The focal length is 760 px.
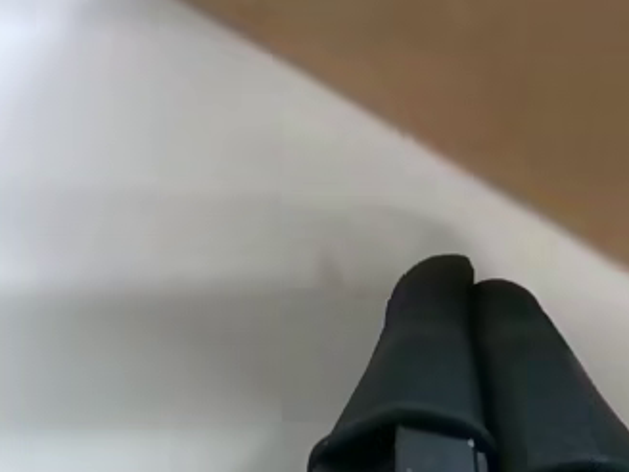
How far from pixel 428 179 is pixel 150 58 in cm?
4.8

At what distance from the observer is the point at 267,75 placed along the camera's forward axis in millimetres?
125

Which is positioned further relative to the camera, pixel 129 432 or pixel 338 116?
pixel 338 116

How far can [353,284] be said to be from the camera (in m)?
0.108

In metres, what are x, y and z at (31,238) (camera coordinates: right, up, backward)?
(-0.038, -0.001, -0.108)

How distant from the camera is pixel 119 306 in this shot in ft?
0.341

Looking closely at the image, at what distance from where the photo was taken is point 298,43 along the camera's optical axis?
124 mm

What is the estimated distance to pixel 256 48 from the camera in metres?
0.128

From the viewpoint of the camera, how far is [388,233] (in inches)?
4.43

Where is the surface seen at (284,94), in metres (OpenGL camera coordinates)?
(-0.005, 0.022, -0.124)

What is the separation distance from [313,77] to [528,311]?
6.1cm

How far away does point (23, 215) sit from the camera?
0.110 m

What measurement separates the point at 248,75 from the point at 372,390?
2.86 inches

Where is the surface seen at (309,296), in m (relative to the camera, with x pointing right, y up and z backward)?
(-0.001, -0.009, -0.107)

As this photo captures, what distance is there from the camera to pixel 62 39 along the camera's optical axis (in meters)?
0.126

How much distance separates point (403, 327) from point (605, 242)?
5.2 centimetres

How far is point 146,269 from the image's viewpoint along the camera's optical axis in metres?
0.107

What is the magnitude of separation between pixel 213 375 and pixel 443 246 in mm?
38

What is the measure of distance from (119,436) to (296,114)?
0.056 meters
